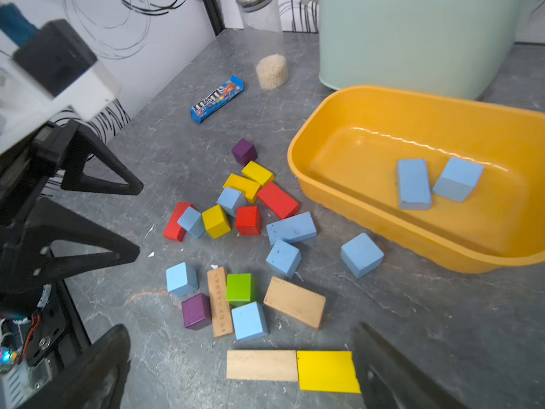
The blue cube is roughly 3.5 centimetres across.
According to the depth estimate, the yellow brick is 21.6 centimetres from the camera.
